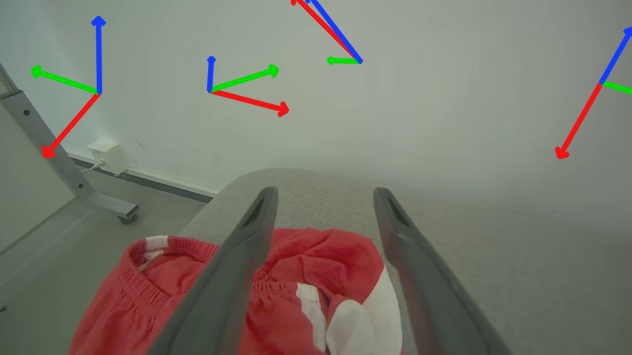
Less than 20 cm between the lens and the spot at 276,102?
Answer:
No.
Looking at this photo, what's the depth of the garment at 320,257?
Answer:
19.1 cm.
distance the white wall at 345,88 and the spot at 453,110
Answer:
16.6 cm.
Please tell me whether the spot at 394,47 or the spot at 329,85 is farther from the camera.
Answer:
The spot at 329,85.
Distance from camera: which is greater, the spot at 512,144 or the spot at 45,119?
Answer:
The spot at 45,119.
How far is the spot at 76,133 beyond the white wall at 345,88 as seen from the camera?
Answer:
33.6 cm.
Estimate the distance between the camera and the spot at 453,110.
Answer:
35.7 cm.
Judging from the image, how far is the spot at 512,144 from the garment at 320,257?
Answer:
35.6 cm.
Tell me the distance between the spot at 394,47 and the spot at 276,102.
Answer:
21.8 cm.
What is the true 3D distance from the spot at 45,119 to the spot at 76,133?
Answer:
16.0 cm.
